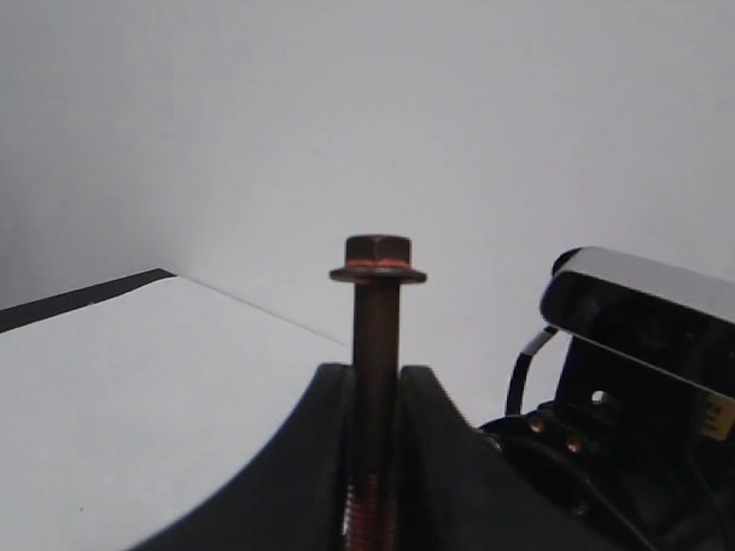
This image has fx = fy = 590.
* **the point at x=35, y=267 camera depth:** 35.4 in
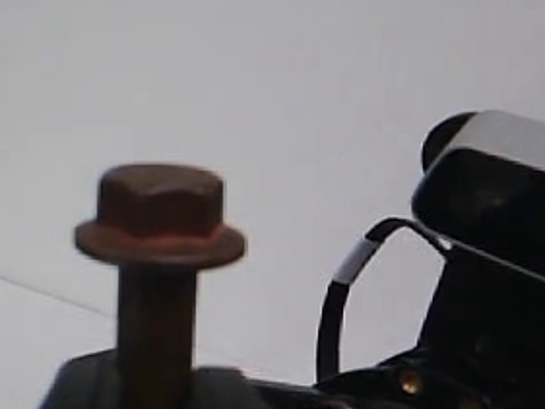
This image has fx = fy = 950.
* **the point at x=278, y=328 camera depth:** 27.9 in
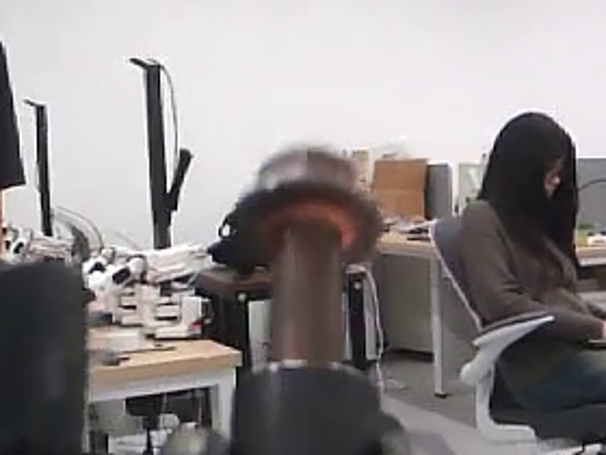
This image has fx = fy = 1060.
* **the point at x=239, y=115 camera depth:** 193.4 in
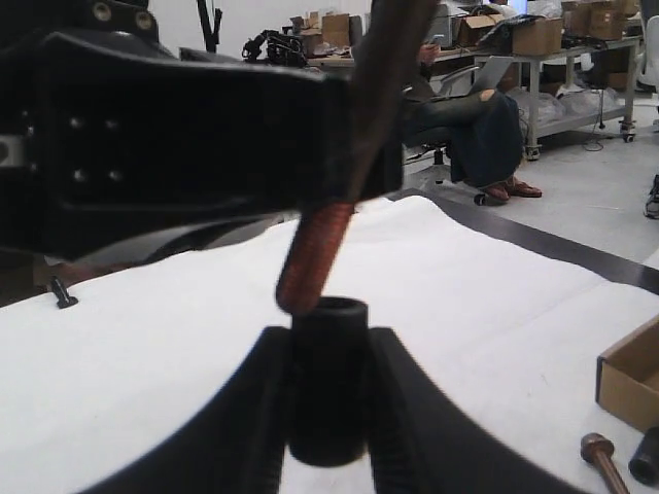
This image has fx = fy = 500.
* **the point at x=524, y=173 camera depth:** 129.0 in
